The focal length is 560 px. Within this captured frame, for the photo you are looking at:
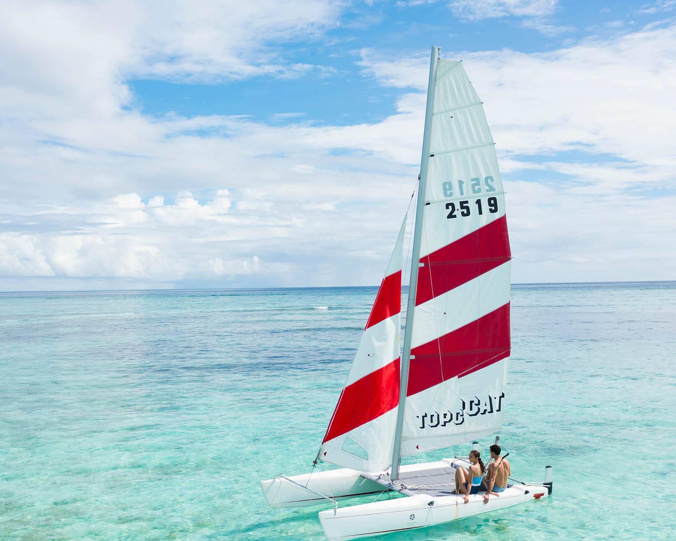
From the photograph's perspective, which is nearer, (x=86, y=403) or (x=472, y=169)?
(x=472, y=169)

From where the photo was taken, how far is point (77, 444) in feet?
56.1

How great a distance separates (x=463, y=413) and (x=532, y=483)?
2527mm

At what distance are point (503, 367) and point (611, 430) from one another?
10173mm

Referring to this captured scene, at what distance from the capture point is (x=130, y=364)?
33107 mm

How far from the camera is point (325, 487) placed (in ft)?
36.6

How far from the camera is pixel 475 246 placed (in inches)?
406

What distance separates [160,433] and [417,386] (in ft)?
37.2

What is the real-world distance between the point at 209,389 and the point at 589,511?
17561 mm

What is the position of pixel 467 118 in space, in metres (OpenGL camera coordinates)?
(2.24, 2.63, -9.84)

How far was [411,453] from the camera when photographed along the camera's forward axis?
10584 millimetres

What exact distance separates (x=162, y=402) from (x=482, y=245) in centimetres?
1703

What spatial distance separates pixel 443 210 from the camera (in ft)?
32.8

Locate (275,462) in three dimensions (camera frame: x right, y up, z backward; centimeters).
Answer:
(-175, -538, -1553)

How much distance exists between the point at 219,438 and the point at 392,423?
362 inches

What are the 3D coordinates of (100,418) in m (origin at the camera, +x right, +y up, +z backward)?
(-8.75, -5.46, -20.12)

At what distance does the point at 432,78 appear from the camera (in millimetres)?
9730

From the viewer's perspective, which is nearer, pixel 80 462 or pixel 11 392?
pixel 80 462

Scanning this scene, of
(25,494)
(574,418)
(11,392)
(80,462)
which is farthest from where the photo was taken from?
(11,392)

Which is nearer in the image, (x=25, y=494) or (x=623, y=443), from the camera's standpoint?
(x=25, y=494)

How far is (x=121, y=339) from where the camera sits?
47864mm

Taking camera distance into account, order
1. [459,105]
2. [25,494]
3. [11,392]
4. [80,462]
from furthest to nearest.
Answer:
[11,392] → [80,462] → [25,494] → [459,105]

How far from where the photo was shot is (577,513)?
39.7ft
